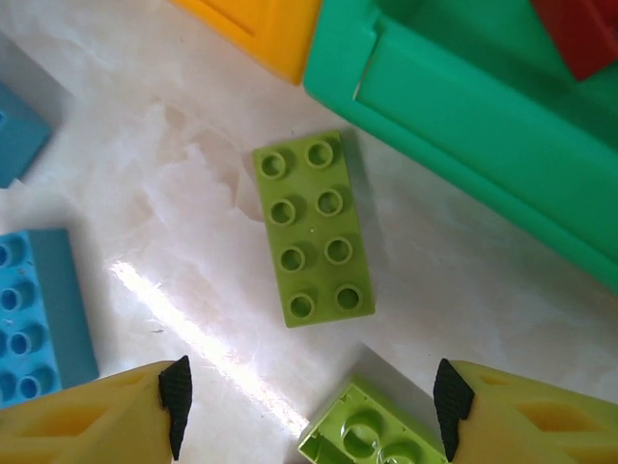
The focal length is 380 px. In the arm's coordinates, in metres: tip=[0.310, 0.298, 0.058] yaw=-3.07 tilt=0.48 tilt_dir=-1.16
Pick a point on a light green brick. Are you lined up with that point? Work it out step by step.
Light green brick: at (313, 230)
Spot straight below the gripper: (332, 331)
Error right in the picture ≈ -0.004 m
Error up in the picture ≈ 0.036 m
Picture right, in the arm's axes = (cos(yaw), sin(yaw)) = (cos(-3.07), sin(-3.07)) = (-0.997, -0.072)
Picture up, in the arm's axes = (-sin(yaw), cos(yaw)) = (0.072, -0.997)
Move = error right * picture right + error up * picture up = -0.004 * (-0.997, -0.072) + 0.036 * (0.072, -0.997) = (0.007, -0.036) m
Goal = tip + move = (0.310, 0.298) + (0.007, -0.036) = (0.317, 0.262) m
Length of the move = sqrt(0.007^2 + (-0.036)^2) = 0.037 m
Lined up (within 0.02 m)? 0.037 >= 0.02, so no
